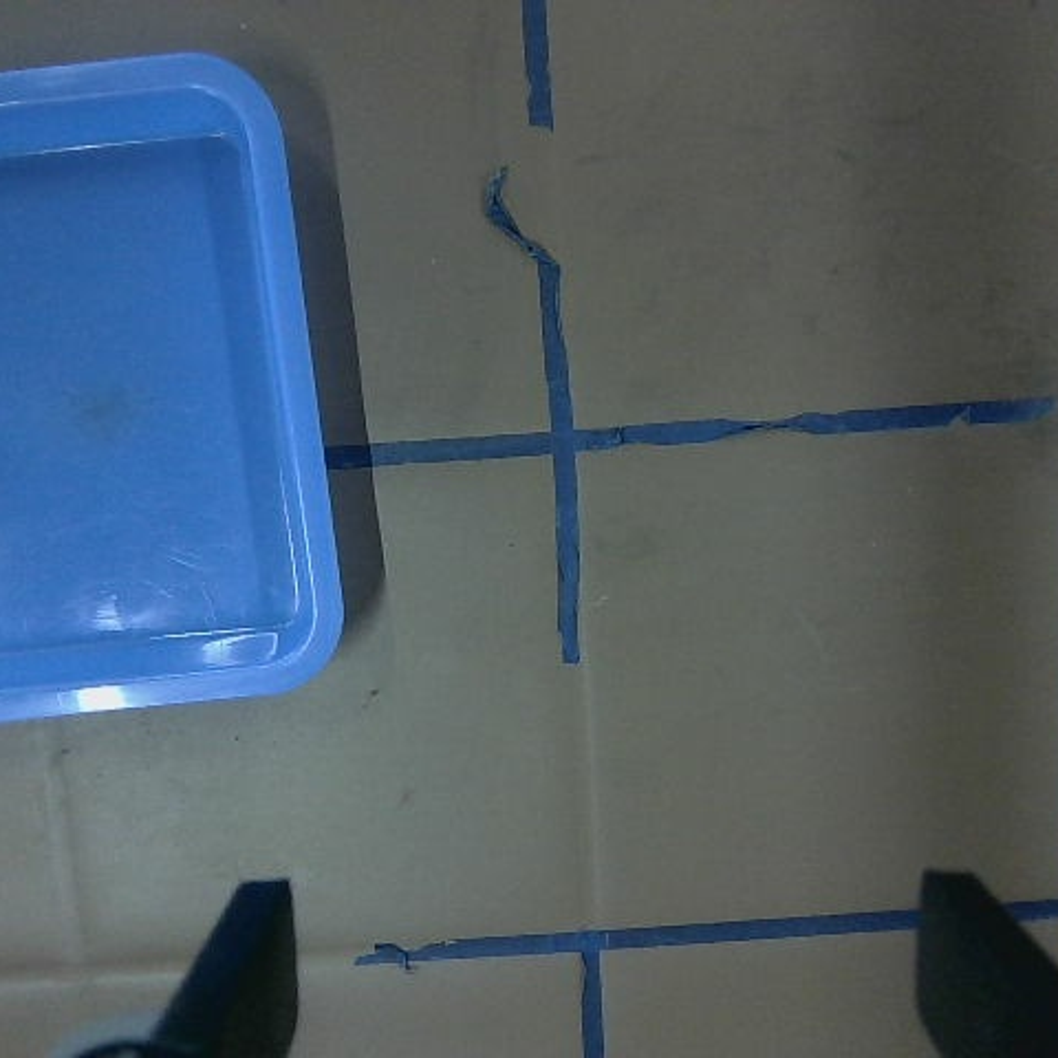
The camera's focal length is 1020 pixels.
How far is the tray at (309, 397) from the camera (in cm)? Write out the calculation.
Actual size ≈ 26.4 cm
Opposite edges: (17, 72), (83, 712)
Size in pixels = sqrt((83 - 17)^2 + (712 - 72)^2) = 643 px
Distance from the camera = focal length * actual size / size in pixels = 1020 * 26.4 / 643 = 41.9 cm
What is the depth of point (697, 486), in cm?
45.8
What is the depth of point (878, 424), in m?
0.455
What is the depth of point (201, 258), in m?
0.442
